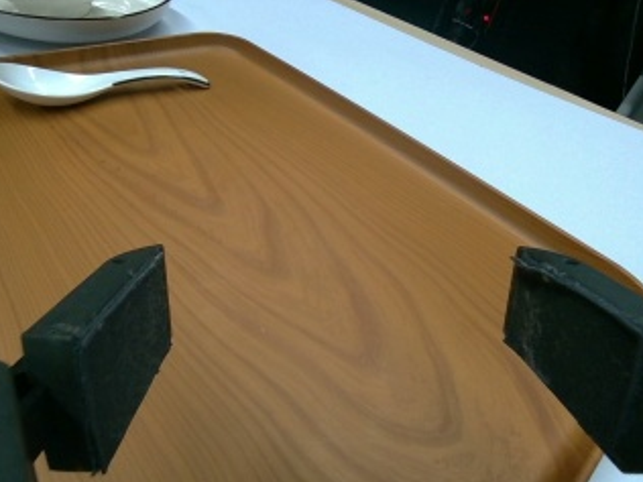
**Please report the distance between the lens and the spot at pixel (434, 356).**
7.0 inches

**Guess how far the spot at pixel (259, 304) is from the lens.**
7.1 inches

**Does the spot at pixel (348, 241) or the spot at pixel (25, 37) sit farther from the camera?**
the spot at pixel (25, 37)

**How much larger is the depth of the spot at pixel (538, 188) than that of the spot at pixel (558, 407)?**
4.7 inches

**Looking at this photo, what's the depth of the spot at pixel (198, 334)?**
6.5 inches

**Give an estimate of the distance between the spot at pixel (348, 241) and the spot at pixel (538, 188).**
5.8 inches

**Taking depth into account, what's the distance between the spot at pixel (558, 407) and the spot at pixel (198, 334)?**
5.5 inches

